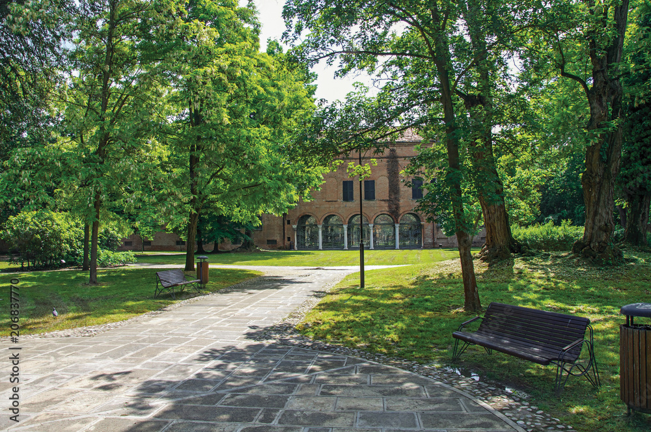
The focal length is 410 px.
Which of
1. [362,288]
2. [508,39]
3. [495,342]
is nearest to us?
[495,342]

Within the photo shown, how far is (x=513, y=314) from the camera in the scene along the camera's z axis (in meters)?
5.63

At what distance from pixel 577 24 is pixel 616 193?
1125cm

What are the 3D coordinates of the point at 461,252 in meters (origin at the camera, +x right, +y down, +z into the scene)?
(2.91, 0.78, 8.79)

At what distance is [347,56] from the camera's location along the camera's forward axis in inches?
394

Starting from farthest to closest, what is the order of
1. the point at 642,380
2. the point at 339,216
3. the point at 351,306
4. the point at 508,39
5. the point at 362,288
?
the point at 339,216, the point at 362,288, the point at 351,306, the point at 508,39, the point at 642,380

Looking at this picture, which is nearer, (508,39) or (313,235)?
(508,39)

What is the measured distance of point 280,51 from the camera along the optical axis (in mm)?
21062

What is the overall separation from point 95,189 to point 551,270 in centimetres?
1408

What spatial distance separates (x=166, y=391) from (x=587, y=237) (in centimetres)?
1346

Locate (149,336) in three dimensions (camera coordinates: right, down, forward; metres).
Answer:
(-3.04, 2.09, 7.08)

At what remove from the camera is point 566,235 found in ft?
57.5

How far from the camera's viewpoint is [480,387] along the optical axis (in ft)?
15.5

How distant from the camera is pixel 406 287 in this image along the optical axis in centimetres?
1274

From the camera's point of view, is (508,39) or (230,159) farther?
(230,159)

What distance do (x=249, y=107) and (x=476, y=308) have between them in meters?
10.4

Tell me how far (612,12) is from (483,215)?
7.94 meters

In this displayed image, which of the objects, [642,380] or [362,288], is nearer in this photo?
[642,380]

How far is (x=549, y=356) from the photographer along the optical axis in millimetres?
4574

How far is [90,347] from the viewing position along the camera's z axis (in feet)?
21.1

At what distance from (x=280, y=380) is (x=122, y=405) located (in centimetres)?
172

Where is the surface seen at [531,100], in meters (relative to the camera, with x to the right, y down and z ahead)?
(5.74, -3.22, 11.40)

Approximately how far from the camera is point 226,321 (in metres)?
8.41
